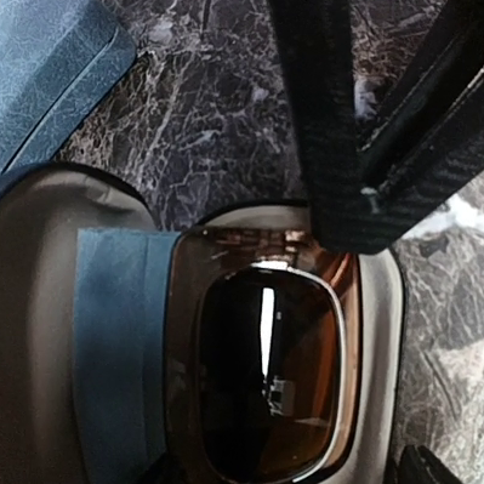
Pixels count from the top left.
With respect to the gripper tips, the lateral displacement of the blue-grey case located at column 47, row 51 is 7.9cm left.
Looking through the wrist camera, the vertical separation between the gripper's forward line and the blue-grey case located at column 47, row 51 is 10.1cm up.
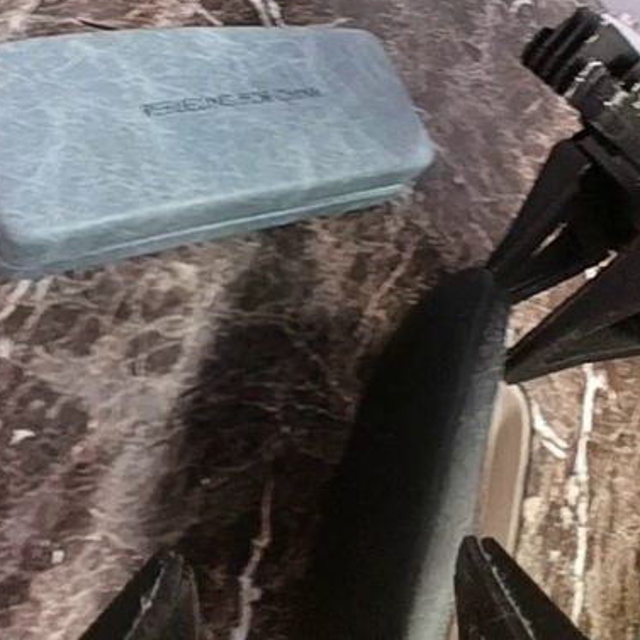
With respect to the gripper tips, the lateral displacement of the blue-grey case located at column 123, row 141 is 5.6cm left.
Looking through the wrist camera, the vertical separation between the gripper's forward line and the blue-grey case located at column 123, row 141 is 5.5cm up.
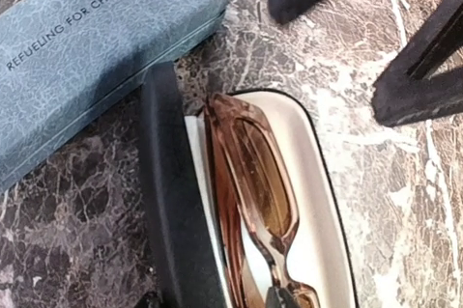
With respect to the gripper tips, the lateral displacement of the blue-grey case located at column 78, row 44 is 6.0cm left.
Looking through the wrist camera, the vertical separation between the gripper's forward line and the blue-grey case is 6.6cm up.
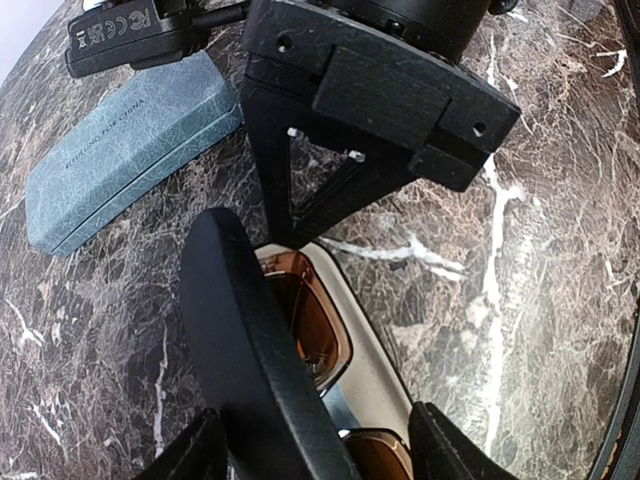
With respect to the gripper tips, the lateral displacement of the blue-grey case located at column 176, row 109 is 7.6cm left.
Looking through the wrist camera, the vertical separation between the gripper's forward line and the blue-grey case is 8.4cm up.
